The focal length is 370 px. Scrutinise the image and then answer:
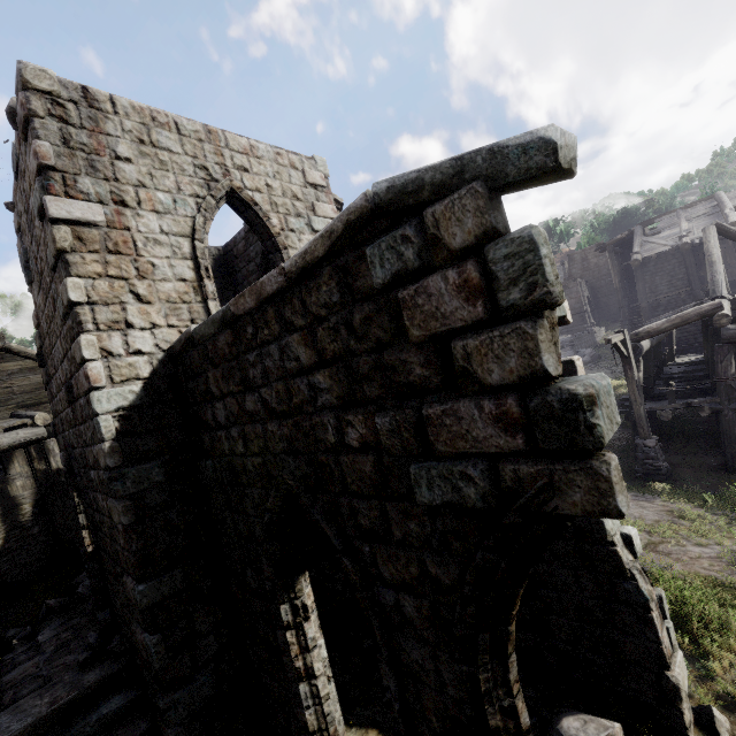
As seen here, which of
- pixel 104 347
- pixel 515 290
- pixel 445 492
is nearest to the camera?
pixel 515 290

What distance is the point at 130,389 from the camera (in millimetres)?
5684

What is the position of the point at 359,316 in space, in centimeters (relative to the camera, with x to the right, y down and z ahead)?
(-7, -42, 304)

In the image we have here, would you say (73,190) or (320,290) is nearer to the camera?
(320,290)

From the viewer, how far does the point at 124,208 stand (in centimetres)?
612

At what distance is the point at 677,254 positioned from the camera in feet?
76.3

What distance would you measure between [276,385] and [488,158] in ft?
9.67

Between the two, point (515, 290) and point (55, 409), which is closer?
point (515, 290)

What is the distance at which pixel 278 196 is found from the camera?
27.7 ft

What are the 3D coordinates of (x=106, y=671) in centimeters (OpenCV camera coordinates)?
(-462, 535, 650)

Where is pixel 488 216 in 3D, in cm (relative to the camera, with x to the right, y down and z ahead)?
(70, -89, 215)

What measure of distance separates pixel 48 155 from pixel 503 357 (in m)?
7.12

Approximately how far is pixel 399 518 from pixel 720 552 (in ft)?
29.3

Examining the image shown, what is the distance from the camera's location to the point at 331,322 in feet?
10.8

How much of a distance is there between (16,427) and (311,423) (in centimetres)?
1523

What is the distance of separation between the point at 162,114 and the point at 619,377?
25446mm

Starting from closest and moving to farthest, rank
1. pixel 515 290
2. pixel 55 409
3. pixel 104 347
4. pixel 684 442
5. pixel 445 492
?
1. pixel 515 290
2. pixel 445 492
3. pixel 104 347
4. pixel 55 409
5. pixel 684 442

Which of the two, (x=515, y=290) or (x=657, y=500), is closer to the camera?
(x=515, y=290)

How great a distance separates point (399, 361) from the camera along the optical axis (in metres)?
2.83

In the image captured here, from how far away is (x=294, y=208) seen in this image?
8.72 metres

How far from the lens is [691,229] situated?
2347cm

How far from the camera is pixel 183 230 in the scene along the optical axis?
675cm

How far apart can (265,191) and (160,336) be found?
4151mm
